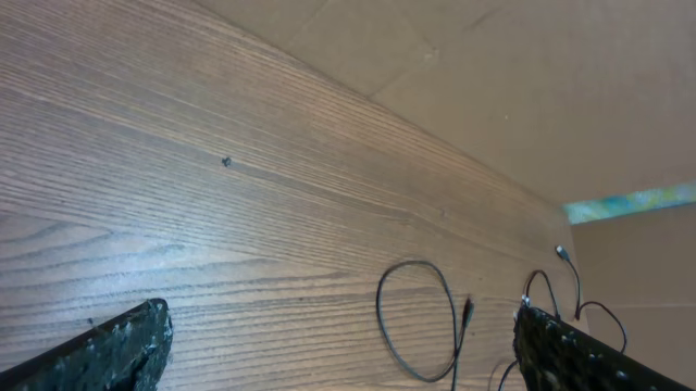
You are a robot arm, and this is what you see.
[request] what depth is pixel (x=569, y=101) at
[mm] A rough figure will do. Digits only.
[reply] 515
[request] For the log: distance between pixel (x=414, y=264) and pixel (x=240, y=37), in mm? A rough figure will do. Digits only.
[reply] 366
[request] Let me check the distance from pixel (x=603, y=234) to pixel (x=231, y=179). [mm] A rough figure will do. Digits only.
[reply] 934
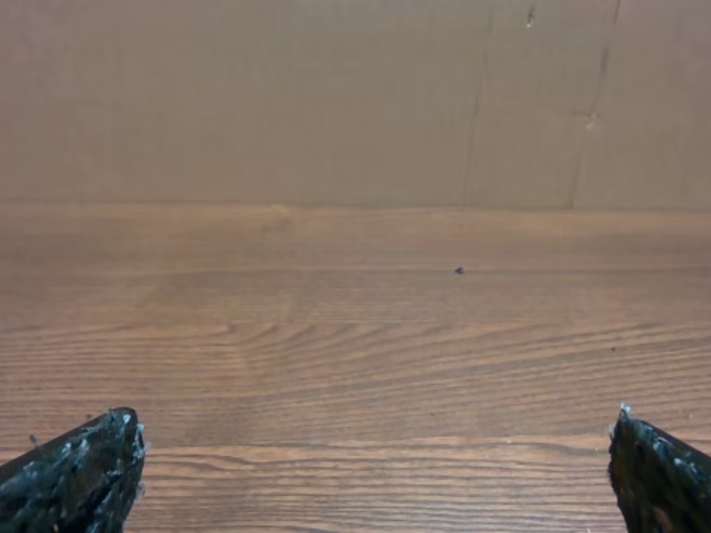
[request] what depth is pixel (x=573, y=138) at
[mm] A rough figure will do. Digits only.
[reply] 590
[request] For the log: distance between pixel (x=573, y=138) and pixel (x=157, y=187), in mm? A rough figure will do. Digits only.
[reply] 527
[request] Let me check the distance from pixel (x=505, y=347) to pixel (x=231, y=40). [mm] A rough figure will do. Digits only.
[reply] 436
